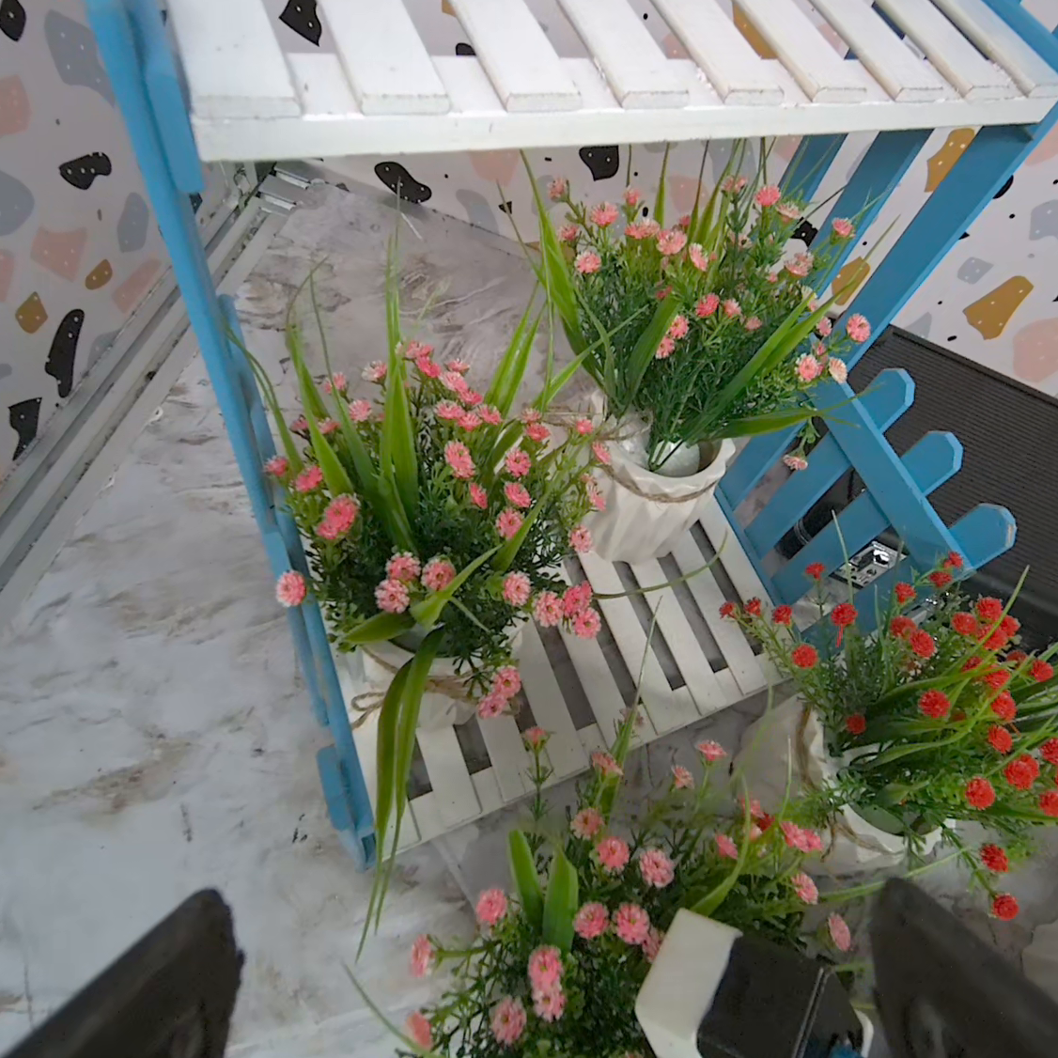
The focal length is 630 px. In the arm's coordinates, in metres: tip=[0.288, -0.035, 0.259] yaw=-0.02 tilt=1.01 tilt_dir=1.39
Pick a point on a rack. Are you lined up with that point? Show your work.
Rack: pixel (950, 59)
Spot straight below the gripper: (431, 934)
Offset right in the image ≈ 0.118 m
Offset up in the image ≈ 0.218 m
Image right, in the arm's axes = (cos(yaw), sin(yaw)) = (cos(-0.02), sin(-0.02)) = (1.000, -0.020)
Image up, in the arm's axes = (-sin(yaw), cos(yaw)) = (0.020, 1.000)
Move = offset right × image right + offset up × image up = 0.118 × (1.000, -0.020) + 0.218 × (0.020, 1.000) = (0.122, 0.216) m
Goal = tip + move = (0.288, -0.035) + (0.122, 0.216) = (0.410, 0.181) m
Distance to move = √(0.122² + 0.216²) = 0.248 m
Lined up (within 0.02 m)? 0.248 ≥ 0.02, so no
